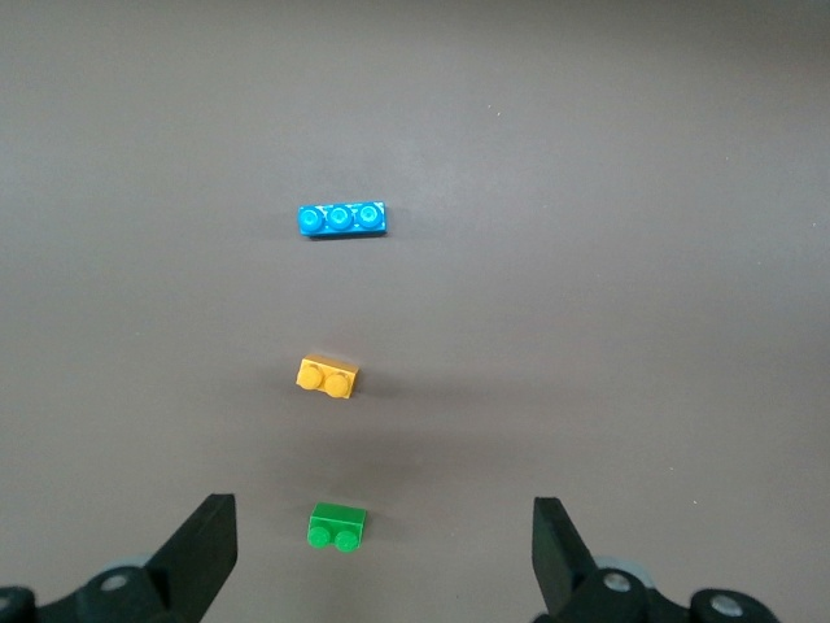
the yellow block length (mm)	62
the blue brick at (339, 219) span across (mm)	33
camera depth of the green brick at (335, 525) (mm)	585
the yellow block at (327, 375)–the green brick at (335, 525) distance (mm)	178
the blue brick at (339, 219) estimated length (mm)	91
the yellow block camera depth (mm)	565
